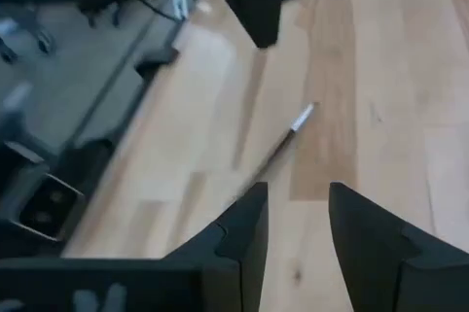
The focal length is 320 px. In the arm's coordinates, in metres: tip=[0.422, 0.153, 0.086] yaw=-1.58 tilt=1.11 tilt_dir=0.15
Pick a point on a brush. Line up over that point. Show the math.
Brush: pixel (277, 147)
Spot straight below the gripper: (339, 279)
Gap right in the image ≈ -0.034 m
Gap up in the image ≈ 0.104 m
Image right, in the arm's axes = (cos(yaw), sin(yaw)) = (cos(-1.58), sin(-1.58)) = (-0.009, -1.000)
Image up, in the arm's axes = (-sin(yaw), cos(yaw)) = (1.000, -0.009)
Move = gap right × image right + gap up × image up = -0.034 × (-0.009, -1.000) + 0.104 × (1.000, -0.009) = (0.104, 0.033) m
Target = tip + move = (0.422, 0.153) + (0.104, 0.033) = (0.526, 0.186) m
Length of the move = √(0.104² + 0.033²) = 0.109 m
Lined up already (within 0.02 m)? 0.109 ≥ 0.02, so no
